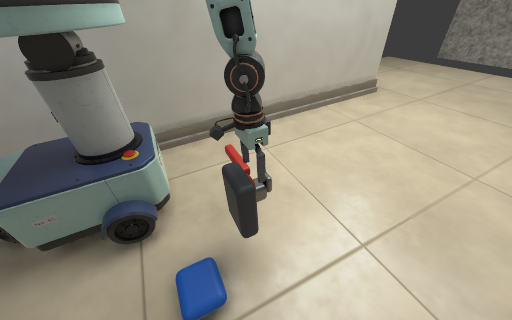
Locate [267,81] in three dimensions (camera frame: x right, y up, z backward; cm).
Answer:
(6.6, 44.8, -121.0)

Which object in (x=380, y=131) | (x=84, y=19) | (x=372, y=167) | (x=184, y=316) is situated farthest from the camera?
(x=380, y=131)

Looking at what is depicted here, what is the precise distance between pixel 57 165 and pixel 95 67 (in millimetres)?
316

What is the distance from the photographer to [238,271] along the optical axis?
58.5cm

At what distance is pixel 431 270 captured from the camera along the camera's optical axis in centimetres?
56.2

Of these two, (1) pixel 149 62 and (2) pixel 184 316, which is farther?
(1) pixel 149 62

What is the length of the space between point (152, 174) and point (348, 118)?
1128mm

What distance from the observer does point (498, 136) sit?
1.053 meters

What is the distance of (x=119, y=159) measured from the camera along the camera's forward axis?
0.629m

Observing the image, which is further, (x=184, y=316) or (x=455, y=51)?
(x=455, y=51)

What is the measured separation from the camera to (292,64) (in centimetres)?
122.5

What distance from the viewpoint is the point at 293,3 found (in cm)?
105.2

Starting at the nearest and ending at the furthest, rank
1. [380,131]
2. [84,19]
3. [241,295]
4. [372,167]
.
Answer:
[84,19] < [241,295] < [372,167] < [380,131]

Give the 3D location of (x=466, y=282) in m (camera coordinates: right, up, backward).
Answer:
(0.531, -0.309, -0.535)

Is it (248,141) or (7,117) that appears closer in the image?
(248,141)

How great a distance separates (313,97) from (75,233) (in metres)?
1.349

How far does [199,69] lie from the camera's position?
1017 mm

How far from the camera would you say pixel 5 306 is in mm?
544

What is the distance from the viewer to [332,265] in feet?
1.922

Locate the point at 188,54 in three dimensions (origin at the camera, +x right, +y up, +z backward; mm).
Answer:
(-307, 479, -964)

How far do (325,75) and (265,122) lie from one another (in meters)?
1.110

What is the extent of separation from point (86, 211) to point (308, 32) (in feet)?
4.181

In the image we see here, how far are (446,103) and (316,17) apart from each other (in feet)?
3.397
